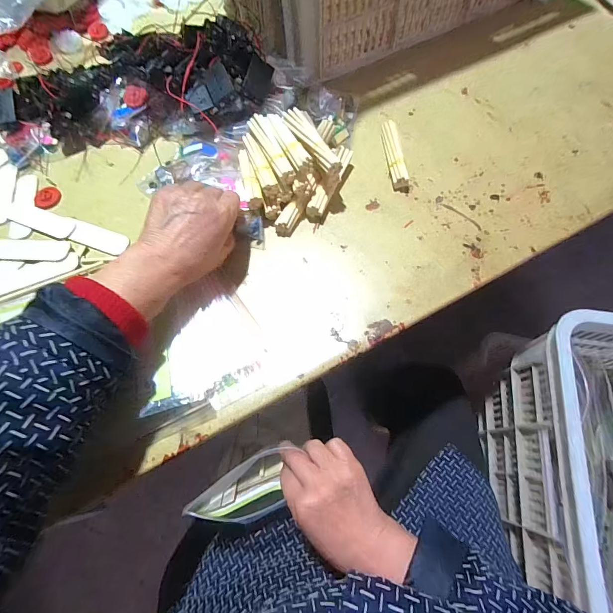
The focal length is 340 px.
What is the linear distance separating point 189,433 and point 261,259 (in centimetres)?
19.7

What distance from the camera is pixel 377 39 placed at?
502 mm

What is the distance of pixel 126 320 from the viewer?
0.269 metres

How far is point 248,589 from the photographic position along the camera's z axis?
353 mm

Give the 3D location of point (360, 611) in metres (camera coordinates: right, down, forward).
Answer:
(0.031, 0.174, 0.196)

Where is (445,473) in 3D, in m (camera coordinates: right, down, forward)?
(0.186, 0.224, 0.461)

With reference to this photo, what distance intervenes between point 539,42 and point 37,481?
0.801 metres

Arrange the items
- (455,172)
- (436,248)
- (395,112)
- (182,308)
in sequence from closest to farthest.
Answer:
(182,308) < (436,248) < (455,172) < (395,112)

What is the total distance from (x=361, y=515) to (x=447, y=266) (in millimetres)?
267

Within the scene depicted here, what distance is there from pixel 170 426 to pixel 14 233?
32.5 cm

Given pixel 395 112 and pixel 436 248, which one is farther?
pixel 395 112

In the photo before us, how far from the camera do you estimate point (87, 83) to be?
448mm

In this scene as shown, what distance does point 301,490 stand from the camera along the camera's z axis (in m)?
0.324

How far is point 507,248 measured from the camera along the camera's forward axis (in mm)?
386

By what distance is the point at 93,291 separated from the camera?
0.262 metres

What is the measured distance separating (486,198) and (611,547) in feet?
1.560

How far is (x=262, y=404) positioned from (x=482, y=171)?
0.386 metres

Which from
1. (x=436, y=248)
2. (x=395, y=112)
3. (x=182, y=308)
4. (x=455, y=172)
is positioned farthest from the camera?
(x=395, y=112)

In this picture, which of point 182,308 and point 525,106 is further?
point 525,106

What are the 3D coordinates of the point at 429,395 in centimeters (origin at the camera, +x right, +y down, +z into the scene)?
(23.3, 16.8, 65.1)

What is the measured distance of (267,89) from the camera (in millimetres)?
453

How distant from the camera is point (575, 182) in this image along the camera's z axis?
16.50 inches

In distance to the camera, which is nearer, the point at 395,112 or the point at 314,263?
the point at 314,263
